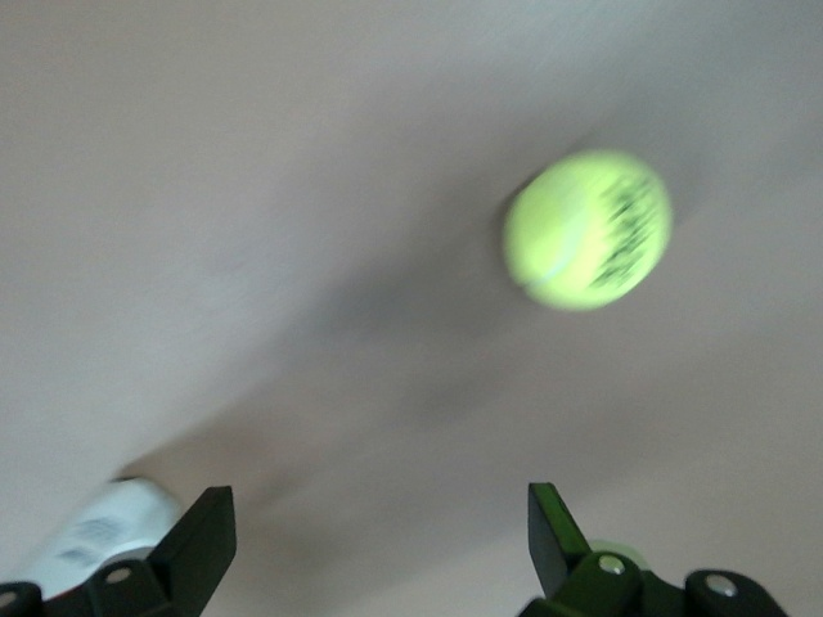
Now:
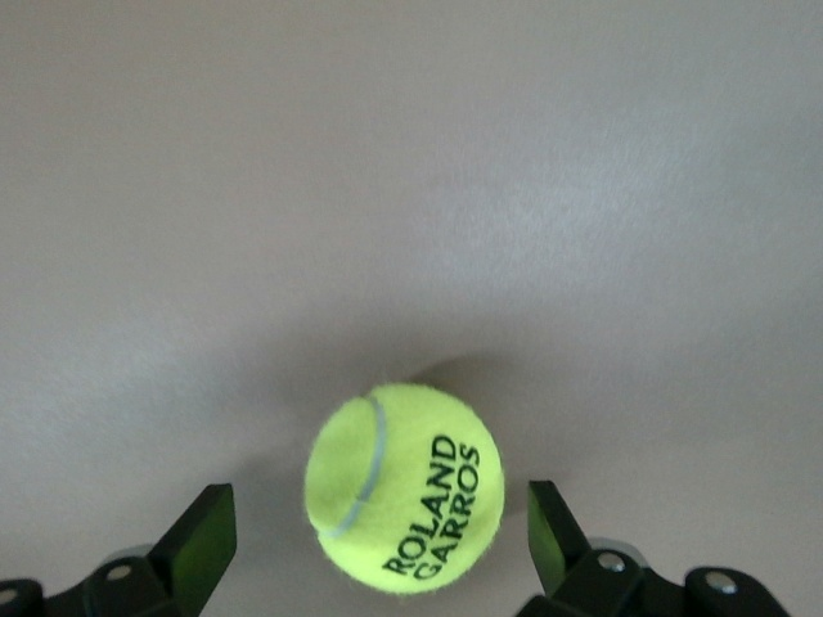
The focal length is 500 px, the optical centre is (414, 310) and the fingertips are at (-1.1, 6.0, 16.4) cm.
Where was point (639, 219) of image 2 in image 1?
out of view
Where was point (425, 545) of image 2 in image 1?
[630, 250]
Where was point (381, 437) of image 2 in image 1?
[569, 202]
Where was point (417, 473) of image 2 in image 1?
[612, 208]
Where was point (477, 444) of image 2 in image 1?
[647, 176]
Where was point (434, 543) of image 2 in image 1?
[635, 250]
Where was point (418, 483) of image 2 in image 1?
[615, 214]
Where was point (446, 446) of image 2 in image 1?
[628, 181]
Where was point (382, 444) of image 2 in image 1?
[574, 204]
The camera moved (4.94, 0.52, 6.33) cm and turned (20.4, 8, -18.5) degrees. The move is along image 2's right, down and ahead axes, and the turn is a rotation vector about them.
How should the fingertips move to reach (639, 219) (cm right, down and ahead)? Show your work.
Match in image 1: out of view, so can't triangulate
Depth ≈ 19.1 cm
Right of the camera = (x - centre x) · depth / focal length = (639 - 414) · 19.1 / 500 = 8.6 cm
Down from the camera = (y - centre y) · depth / focal length = (219 - 310) · 19.1 / 500 = -3.5 cm
Offset = (right, down, depth) - fingertips = (8.6, -3.5, 19.1) - (-1.1, 6.0, 16.4) = (9.7, -9.5, 2.7) cm
Between the fingers? no
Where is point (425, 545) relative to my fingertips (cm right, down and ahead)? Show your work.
Match in image 1: (630, 250)
Lens distortion: small
With the camera's turn undone = (630, 250) rotated by (-20.4, -8, 18.5) degrees = (538, 488)
Shift in x = 538 - 425 = 113 px
Pixels from centre = 538 - 414 = 124 px
Depth = (focal length · move right - pixels from centre · move ahead) / shift = (500 · 4.94 - 124 · 6.33) / 113 = (2470 - 784.92) / 113 = 1685.08 / 113 = 14.9 cm
Right of the camera = (x - centre x) · depth / focal length = (425 - 414) · 14.9 / 500 = 0.3 cm
Down from the camera = (y - centre y) · depth / focal length = (545 - 310) · 14.9 / 500 = 7.0 cm
Offset = (right, down, depth) - fingertips = (0.3, 7.0, 14.9) - (-1.1, 6.0, 16.4) = (1.4, 1.0, -1.5) cm
Between the fingers? yes
